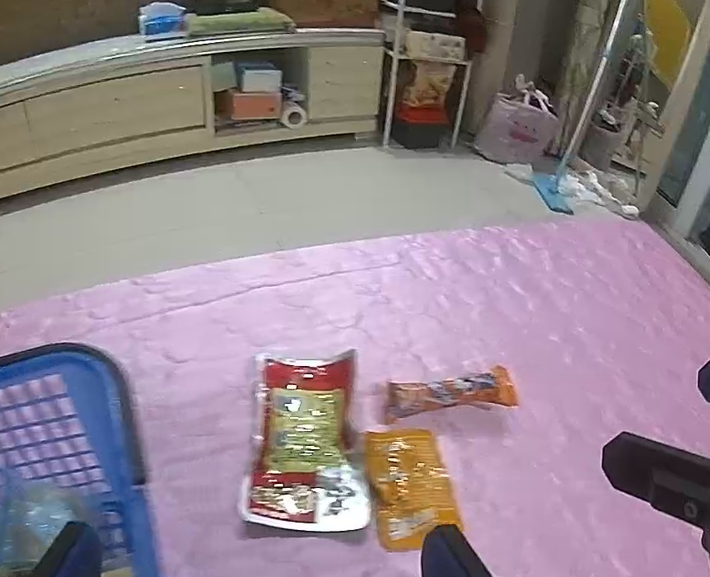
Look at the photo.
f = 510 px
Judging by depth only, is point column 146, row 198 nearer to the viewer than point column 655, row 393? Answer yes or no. No
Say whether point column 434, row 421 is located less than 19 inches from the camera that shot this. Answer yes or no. Yes
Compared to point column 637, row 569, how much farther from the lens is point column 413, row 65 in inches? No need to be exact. Point column 413, row 65 sits deeper in the scene than point column 637, row 569, by 51 inches.
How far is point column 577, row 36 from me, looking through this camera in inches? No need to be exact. Relative to the camera, point column 577, row 36 sits at a depth of 66 inches.
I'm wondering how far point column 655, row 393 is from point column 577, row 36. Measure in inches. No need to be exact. The distance from point column 577, row 36 to point column 655, row 393 is 69 inches.
